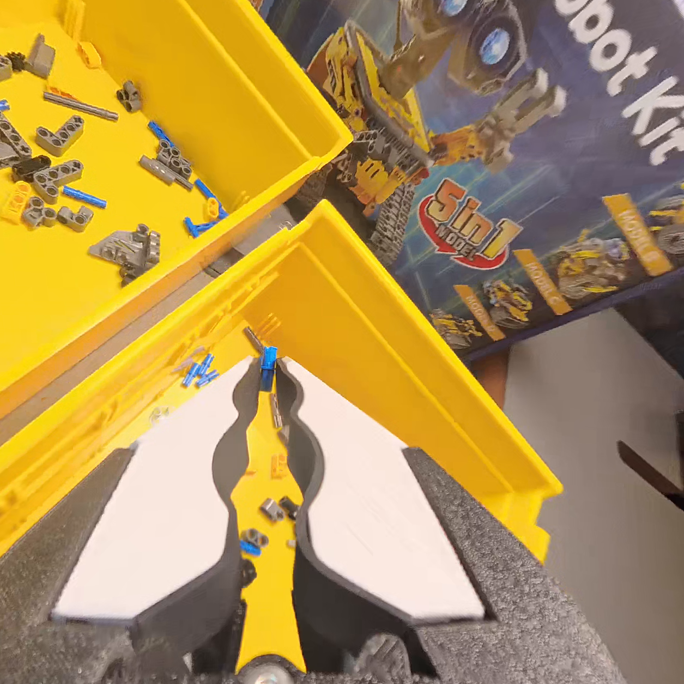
What's the depth to the surface at <524, 604>? Roughly is fine. Spell it out.

six centimetres

Give me the direct distance from the surface at <524, 604> to the surface at <298, 482>. Roughly is fine. Spell it out.

six centimetres

Find the real distance, not the image one, between the surface at <591, 23> and the surface at <509, 543>. Roughly is fine. Spell it out.

twenty-three centimetres

Can you tell how far the surface at <654, 186> is from the camera? Roughly is fine. Spell it out.

twenty-four centimetres

what's the real distance the surface at <301, 539> to the surface at <331, 96>
Roughly is fine. Spell it out.

twenty-nine centimetres

From the camera's point of view, which is nearer: the surface at <331, 96> or the surface at <591, 23>?

the surface at <591, 23>

From the camera, how far is the surface at <509, 543>? Roughly is fine. Spell it out.

eight centimetres

how about the surface at <301, 539>, is it farther than 4.1 centimetres from the camera

yes

